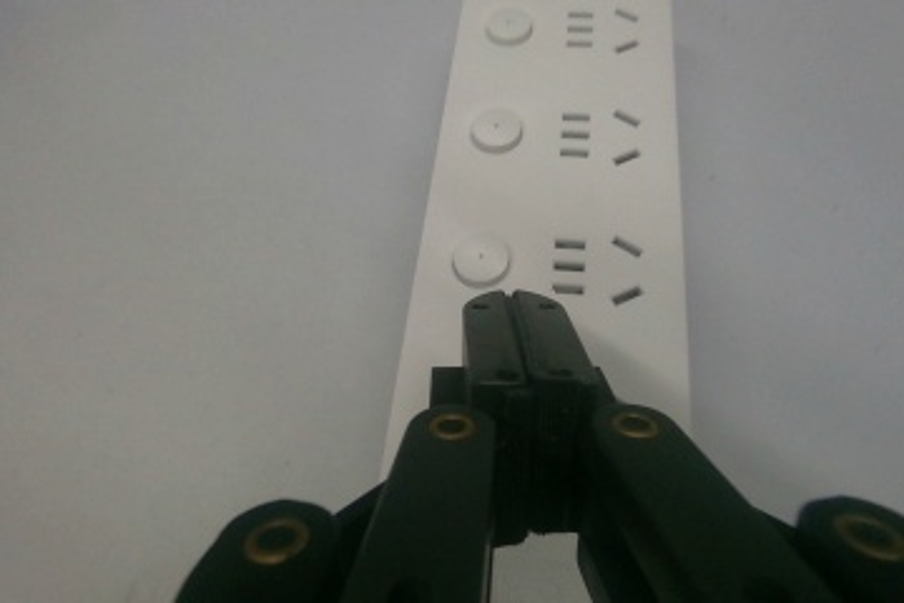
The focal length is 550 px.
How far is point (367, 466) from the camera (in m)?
0.156
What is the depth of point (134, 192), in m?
0.205
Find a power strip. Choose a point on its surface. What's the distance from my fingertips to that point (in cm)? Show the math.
Where the fingertips would meet: pixel (491, 333), depth ≈ 11.2 cm
Power strip: pixel (553, 222), depth ≈ 15.2 cm
Forward = object depth − fingertip depth = 15.2 − 11.2 = 4.0 cm
Right of the fingertips ≈ 2.0 cm
Down from the fingertips ≈ -2.8 cm
Distance = √(forward² + right² + down²) = √(4.0² + 2.0² + (-2.8)²) = 5.3 cm
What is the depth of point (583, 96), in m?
0.170
